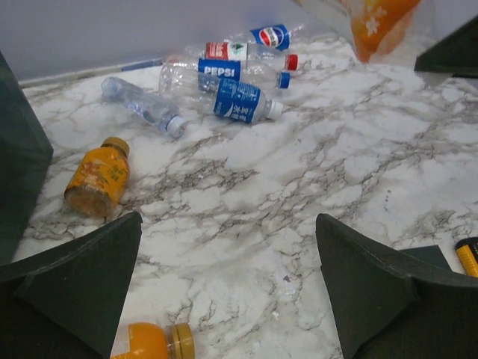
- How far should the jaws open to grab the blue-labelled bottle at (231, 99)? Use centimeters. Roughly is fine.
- Roughly 6cm
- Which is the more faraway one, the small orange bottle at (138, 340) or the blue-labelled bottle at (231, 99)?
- The blue-labelled bottle
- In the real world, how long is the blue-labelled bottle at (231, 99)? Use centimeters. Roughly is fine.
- Roughly 23cm
